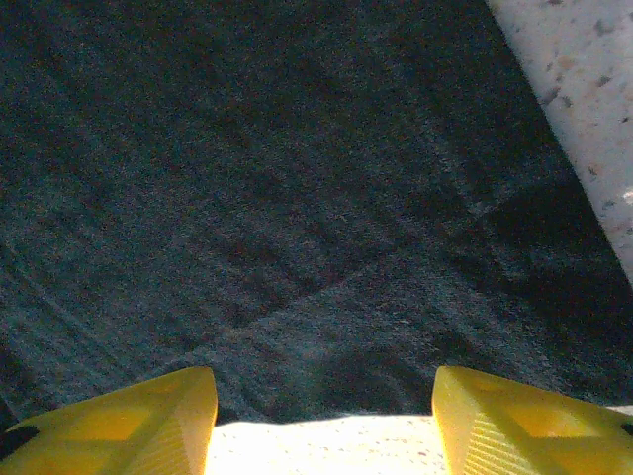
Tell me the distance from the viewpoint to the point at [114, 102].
115 millimeters.
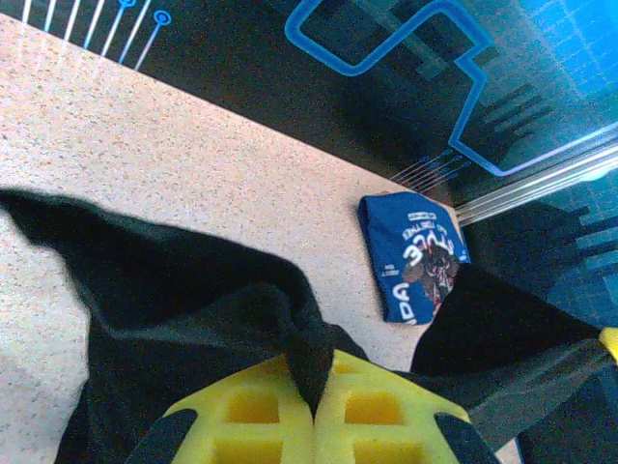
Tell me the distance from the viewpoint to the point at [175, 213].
424 millimeters.
